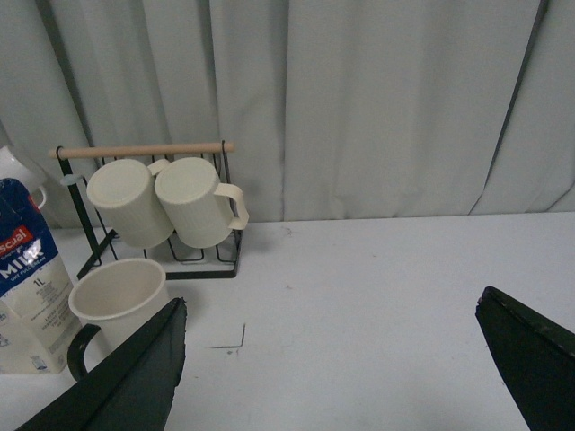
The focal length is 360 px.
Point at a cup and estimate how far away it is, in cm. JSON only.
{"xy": [115, 301], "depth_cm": 41.6}
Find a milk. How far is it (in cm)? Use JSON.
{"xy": [31, 291], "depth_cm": 34.2}
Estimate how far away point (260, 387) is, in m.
0.364
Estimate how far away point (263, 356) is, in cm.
39.7
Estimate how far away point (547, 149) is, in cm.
54.9
